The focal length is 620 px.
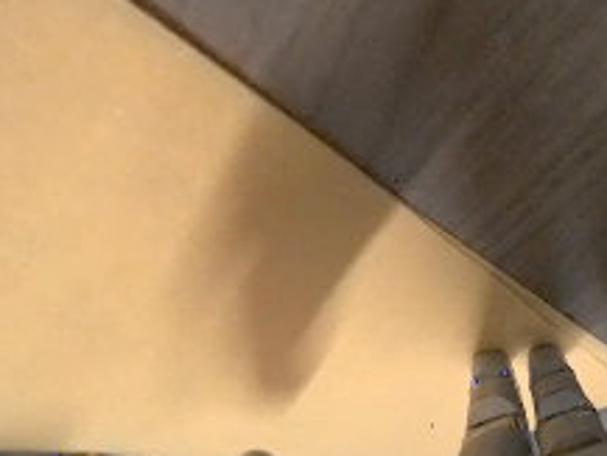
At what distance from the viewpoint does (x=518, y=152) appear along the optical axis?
4.94 inches

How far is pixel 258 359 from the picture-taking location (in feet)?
0.63

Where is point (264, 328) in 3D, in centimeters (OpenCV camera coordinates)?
(-0.9, 2.6, 17.9)

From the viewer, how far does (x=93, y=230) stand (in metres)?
0.15

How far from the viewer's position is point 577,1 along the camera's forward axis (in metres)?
0.10

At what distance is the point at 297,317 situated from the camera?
0.17 meters

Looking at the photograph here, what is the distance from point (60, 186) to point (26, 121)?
0.01 meters

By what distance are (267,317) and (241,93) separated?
0.07 m

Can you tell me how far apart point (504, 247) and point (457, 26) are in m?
0.06

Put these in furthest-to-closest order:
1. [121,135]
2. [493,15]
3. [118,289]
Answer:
[118,289], [121,135], [493,15]

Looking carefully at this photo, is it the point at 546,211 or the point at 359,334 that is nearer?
the point at 546,211

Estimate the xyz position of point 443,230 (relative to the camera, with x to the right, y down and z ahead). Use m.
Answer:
(0.034, 0.001, 0.147)

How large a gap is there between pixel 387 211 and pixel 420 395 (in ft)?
0.31

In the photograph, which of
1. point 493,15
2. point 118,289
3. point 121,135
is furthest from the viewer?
point 118,289

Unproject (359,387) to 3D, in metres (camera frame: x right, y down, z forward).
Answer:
(0.020, 0.049, 0.207)

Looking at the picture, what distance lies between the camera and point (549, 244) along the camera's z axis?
14.9cm

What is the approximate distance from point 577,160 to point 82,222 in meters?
0.10

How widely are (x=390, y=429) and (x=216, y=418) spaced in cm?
6.1

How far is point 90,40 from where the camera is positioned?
0.11 metres

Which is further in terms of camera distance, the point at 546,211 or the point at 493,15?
the point at 546,211

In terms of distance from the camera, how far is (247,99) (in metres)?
0.12

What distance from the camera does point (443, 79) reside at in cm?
11.3
